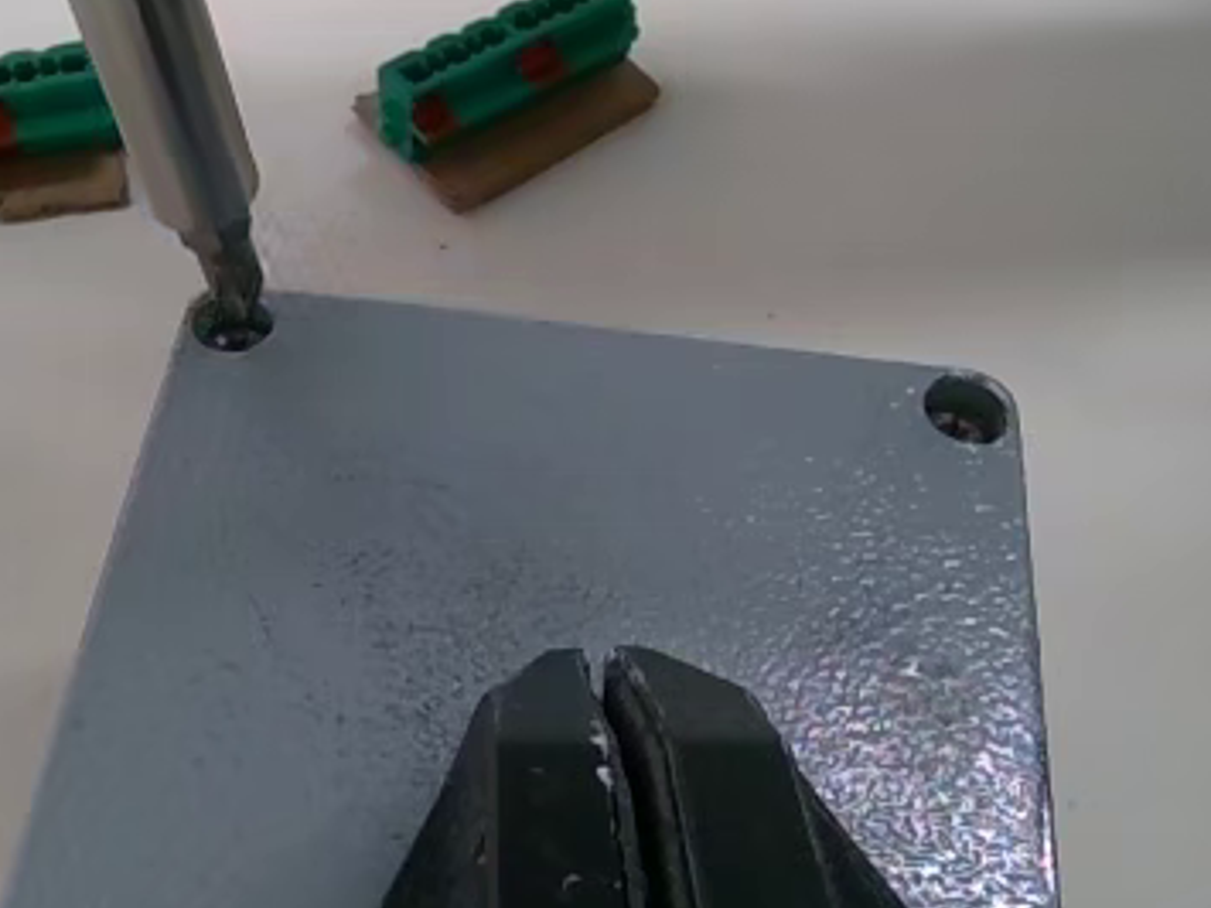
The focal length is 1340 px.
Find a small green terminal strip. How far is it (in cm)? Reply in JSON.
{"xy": [479, 73], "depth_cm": 19.9}
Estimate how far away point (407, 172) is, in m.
0.218
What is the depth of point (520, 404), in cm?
11.8
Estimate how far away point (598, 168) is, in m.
0.222
